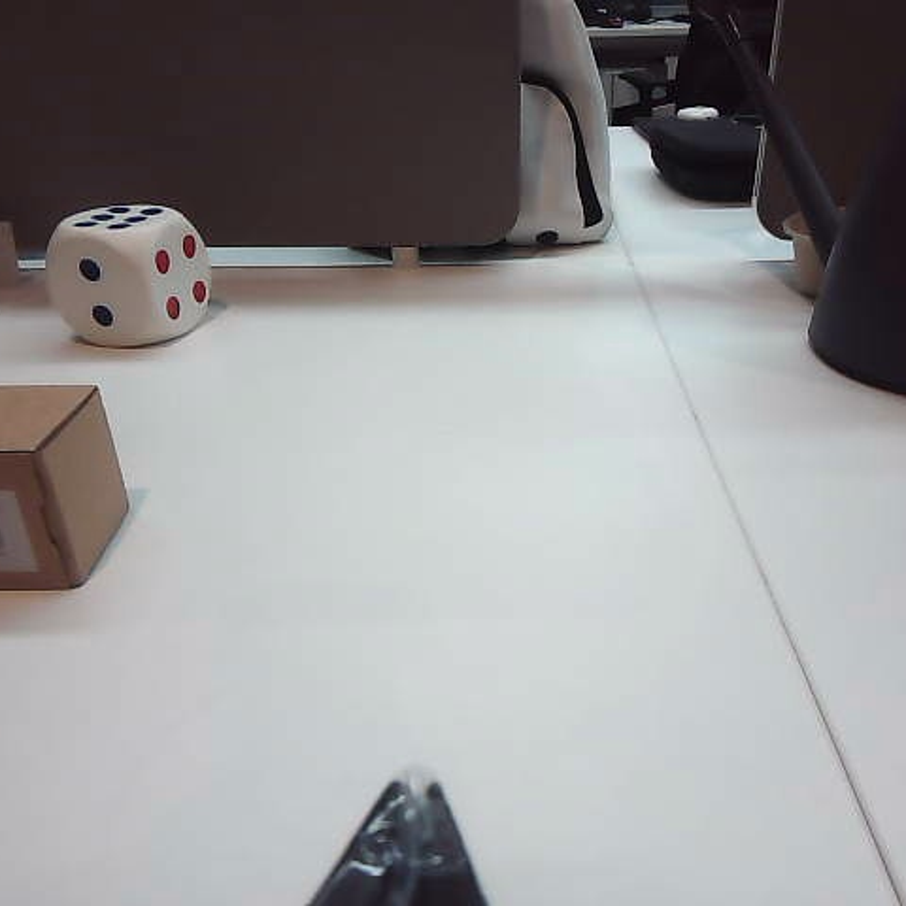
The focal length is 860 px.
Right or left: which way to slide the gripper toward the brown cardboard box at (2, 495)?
left
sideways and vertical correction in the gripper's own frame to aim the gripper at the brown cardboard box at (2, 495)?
left: 193 mm, then down: 115 mm
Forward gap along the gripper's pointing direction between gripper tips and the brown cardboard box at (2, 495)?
about 220 mm
